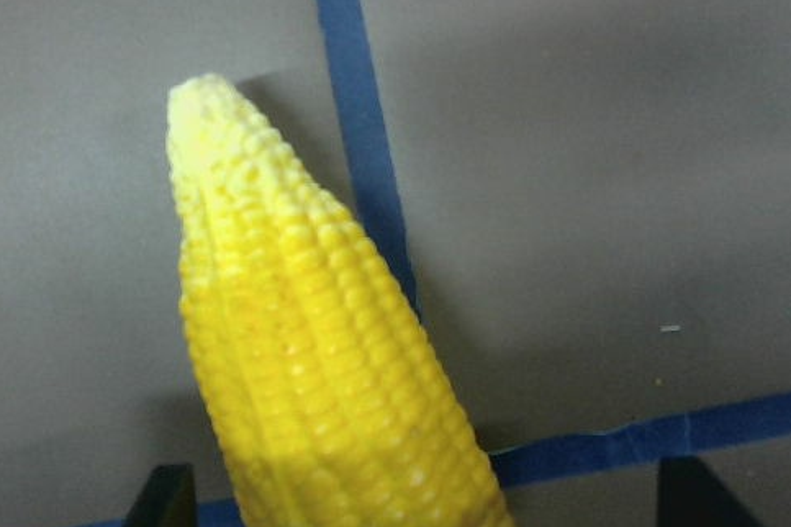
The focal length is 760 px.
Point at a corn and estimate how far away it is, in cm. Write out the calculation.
Location: (366, 485)
Opposite edges: (209, 408), (415, 316)
Apparent size = sqrt((415 - 209)^2 + (408 - 316)^2) = 226 px
Physical size: about 4.2 cm
Distance from the camera = focal length * physical size / apparent size = 760 * 4.2 / 226 = 14.1 cm
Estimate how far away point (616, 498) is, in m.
0.175
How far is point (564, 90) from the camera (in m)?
0.168
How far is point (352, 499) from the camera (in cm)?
12.9
